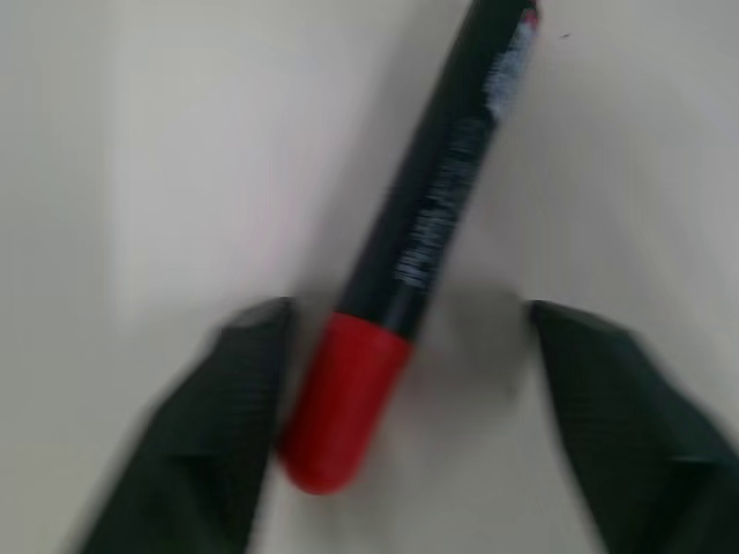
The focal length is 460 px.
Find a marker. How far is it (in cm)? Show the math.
Pixel: (365, 346)
Opposite edges: (374, 227), (443, 255)
Size in the image = sqrt((443 - 374)^2 + (255 - 227)^2) = 74 px
Actual size: about 1.5 cm
Distance = focal length * actual size / size in the image = 460 * 1.5 / 74 = 9.3 cm
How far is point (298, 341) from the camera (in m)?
0.101
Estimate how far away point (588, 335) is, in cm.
7.8
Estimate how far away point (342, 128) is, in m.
0.108
